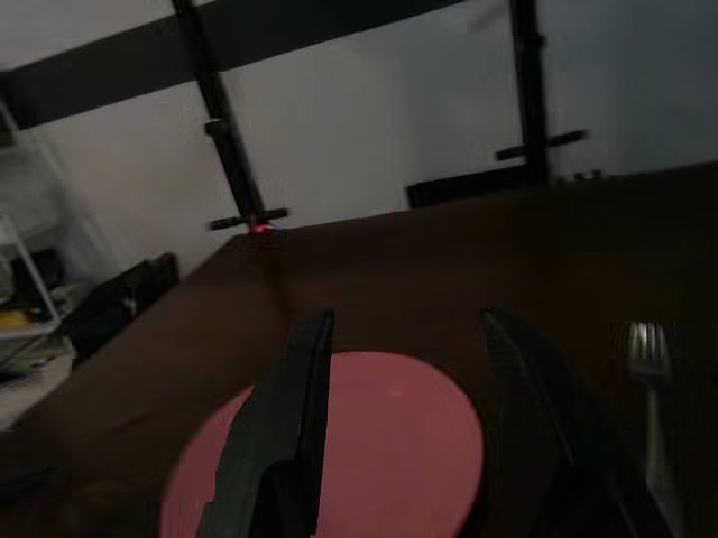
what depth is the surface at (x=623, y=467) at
roughly 0.067 meters

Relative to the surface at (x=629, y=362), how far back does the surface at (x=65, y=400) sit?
roughly 0.161 meters

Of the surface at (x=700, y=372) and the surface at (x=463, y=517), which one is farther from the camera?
the surface at (x=700, y=372)

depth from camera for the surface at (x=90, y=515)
roughly 0.314 meters

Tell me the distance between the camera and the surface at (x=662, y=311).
roughly 0.359 meters

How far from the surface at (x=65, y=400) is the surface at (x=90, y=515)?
roughly 0.201 meters

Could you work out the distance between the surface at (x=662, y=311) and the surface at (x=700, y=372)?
roughly 0.079 meters

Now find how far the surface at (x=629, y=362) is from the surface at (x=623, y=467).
roughly 0.290 meters

